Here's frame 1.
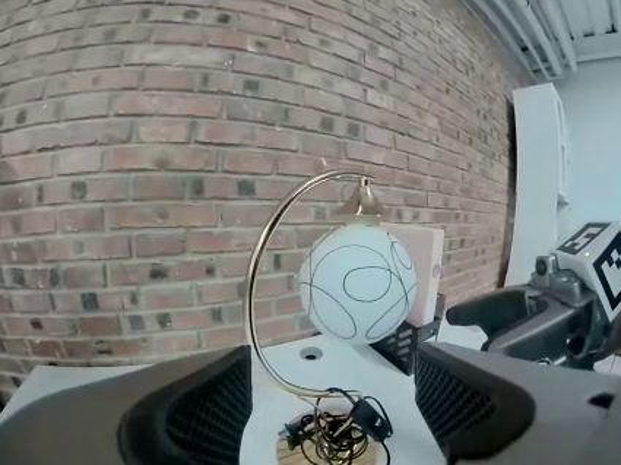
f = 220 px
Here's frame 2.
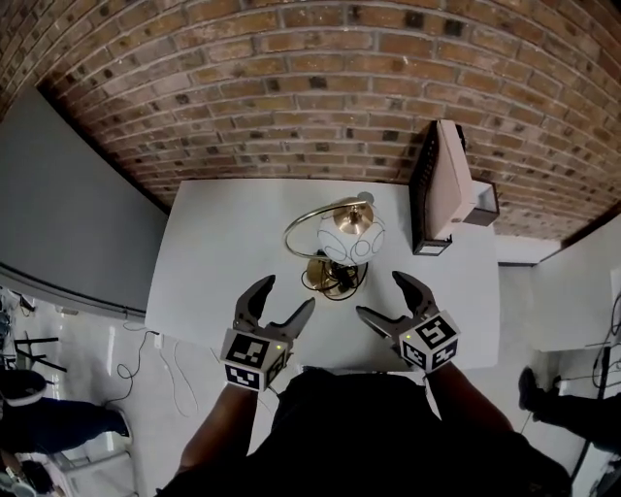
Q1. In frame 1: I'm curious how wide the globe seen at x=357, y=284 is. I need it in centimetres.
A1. About 11.5cm.

